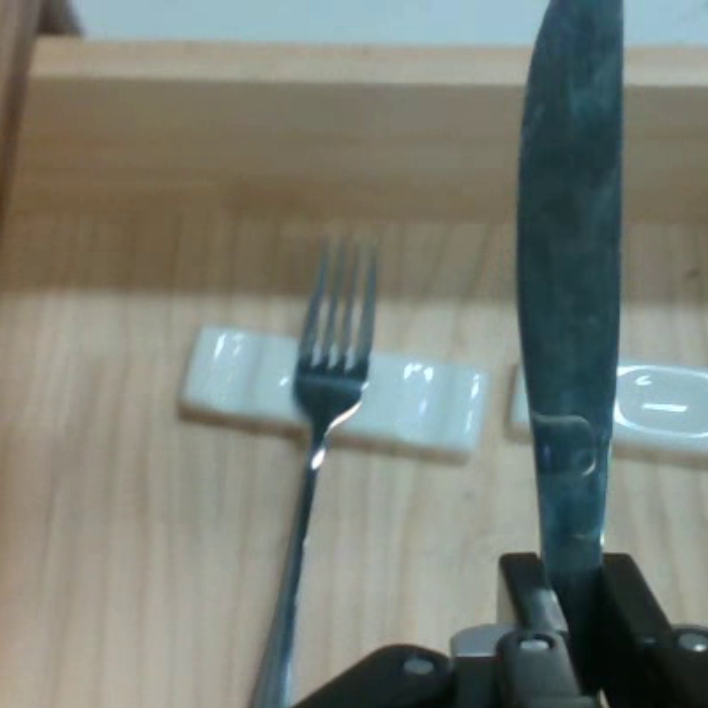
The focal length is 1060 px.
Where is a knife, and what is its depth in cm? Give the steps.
Location: (569, 214)
Edge pixels: (520, 332), (619, 333)
Apparent size = √((619 - 520)² + (333 - 332)²) = 99 px
True size ≈ 1.5 cm
Distance = focal length · true size / apparent size = 1060 · 1.5 / 99 = 16.1 cm
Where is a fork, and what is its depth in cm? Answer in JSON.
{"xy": [332, 359], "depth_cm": 41.8}
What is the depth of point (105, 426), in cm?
42.4
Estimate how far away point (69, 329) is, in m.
0.438
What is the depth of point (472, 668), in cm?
14.1
